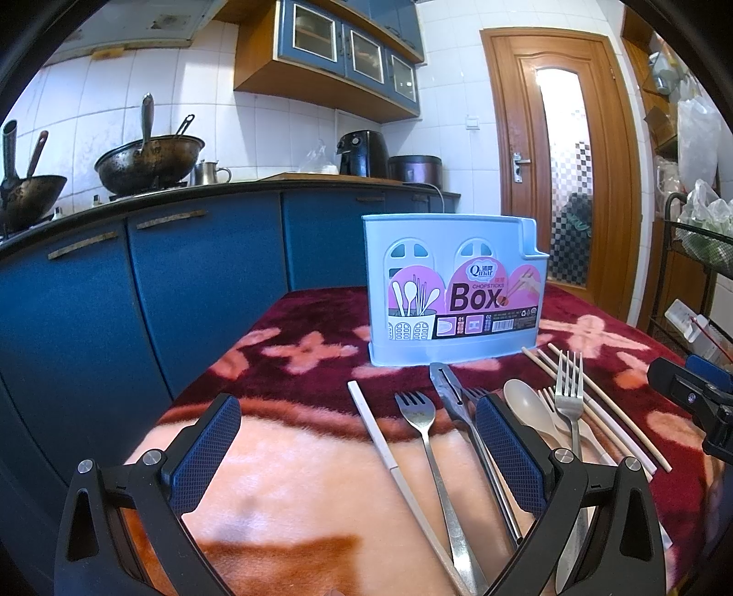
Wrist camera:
Which object, the spot at (328,449) or the spot at (506,412), has more distance to the camera? Reply in plain English. When the spot at (328,449) and the spot at (506,412) are compared by camera distance, the farther is the spot at (328,449).
Please report the distance between the lens and the spot at (391,521). I need it in inches. Reply in plain English. In this image, the depth of the spot at (391,521) is roughly 4.4 in.
What's the depth of the spot at (351,470) in this frame (inches)? Reply in plain English. Relative to the camera, the spot at (351,470) sits at a depth of 5.7 in.
Need the closer of the spot at (443,351) and the spot at (326,116) to the camera. Reply in plain English. Of the spot at (443,351) and the spot at (326,116), the one in front from the camera's view is the spot at (443,351).
Distance of the spot at (440,248) from the lens (inches)? Reply in plain English. Measured from the camera, the spot at (440,248) is 9.1 in away.
What's the spatial distance between the spot at (443,351) and the spot at (351,470) (inches)? Reply in plain English. Straight-line distance, the spot at (443,351) to the spot at (351,470): 6.0 in.
Straight-line distance, the spot at (328,449) to the spot at (440,248) (inches)? Reply in plain English. The straight-line distance between the spot at (328,449) and the spot at (440,248) is 7.0 in.
